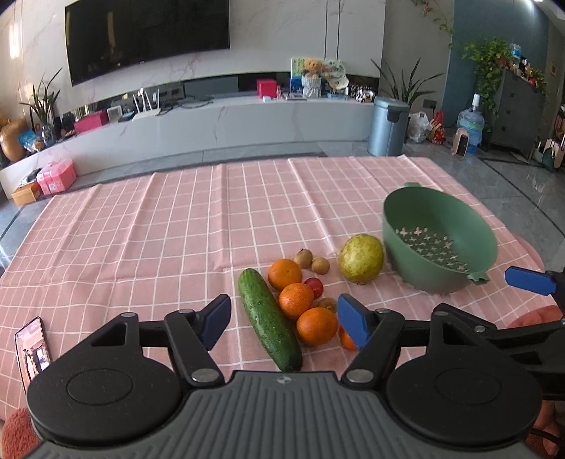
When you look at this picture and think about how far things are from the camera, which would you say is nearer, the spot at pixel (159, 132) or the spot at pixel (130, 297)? spot at pixel (130, 297)
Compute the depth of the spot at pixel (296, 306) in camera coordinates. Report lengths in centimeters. 29
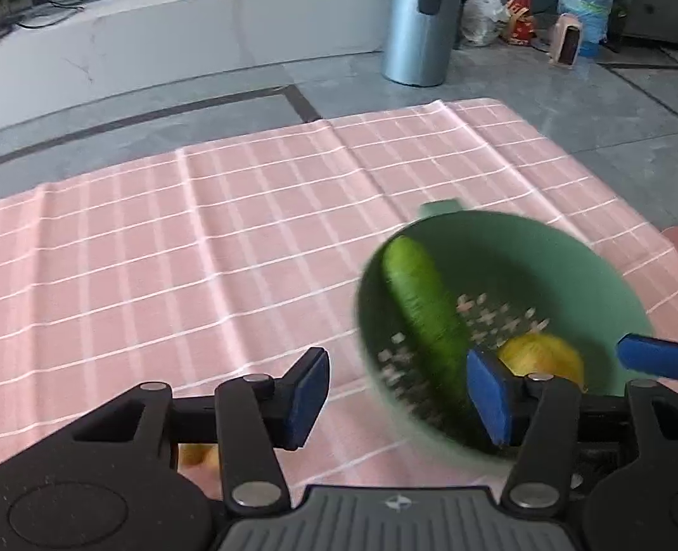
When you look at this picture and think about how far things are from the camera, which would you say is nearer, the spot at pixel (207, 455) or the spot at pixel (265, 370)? spot at pixel (207, 455)
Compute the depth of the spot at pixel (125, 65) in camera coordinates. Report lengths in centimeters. 137
